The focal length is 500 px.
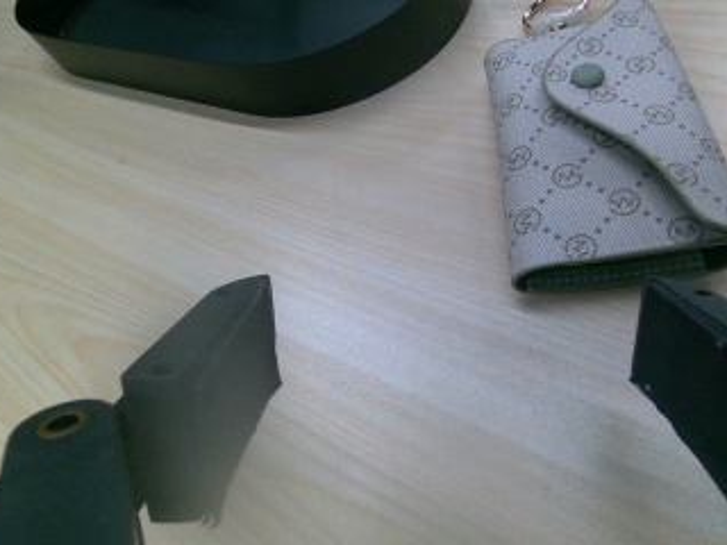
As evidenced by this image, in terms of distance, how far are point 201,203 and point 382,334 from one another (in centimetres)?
10.9

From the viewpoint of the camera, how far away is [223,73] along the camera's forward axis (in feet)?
0.73

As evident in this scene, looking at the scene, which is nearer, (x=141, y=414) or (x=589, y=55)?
(x=141, y=414)

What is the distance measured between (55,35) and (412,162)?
291mm

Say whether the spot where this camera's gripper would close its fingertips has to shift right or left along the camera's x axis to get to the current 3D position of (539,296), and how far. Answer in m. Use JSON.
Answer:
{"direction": "right", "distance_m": 0.035}

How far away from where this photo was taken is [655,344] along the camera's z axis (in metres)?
0.09

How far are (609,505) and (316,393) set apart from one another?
87 mm

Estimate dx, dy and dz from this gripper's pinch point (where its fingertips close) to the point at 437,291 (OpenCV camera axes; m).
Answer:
(0.005, 0.000, 0.049)

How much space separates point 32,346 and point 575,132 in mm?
217

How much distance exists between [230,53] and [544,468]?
9.99 inches

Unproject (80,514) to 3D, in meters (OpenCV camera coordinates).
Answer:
(-0.027, 0.024, 0.051)

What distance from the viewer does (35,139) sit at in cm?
29.1

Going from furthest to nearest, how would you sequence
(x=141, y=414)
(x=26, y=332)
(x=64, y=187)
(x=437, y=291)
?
(x=64, y=187) → (x=26, y=332) → (x=437, y=291) → (x=141, y=414)

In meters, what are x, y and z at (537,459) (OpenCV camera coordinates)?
(0.046, 0.049, 0.125)

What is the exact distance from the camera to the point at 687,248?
12.3 centimetres

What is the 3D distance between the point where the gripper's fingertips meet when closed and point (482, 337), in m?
0.04

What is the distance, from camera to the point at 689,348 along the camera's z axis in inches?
2.96

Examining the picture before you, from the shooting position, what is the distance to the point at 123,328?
0.20 meters

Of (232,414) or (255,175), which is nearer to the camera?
(232,414)

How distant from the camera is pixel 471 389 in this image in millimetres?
141

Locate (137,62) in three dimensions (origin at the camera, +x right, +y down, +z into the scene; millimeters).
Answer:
(-111, -104, 255)

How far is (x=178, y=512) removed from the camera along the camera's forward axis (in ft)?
0.23

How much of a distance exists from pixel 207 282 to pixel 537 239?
12.3 cm

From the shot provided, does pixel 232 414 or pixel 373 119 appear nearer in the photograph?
pixel 232 414

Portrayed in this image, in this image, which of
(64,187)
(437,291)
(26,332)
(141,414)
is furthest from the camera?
(64,187)

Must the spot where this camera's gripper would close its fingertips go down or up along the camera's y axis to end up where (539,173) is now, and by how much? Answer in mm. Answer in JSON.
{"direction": "up", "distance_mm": 36}

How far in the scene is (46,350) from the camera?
20.3 centimetres
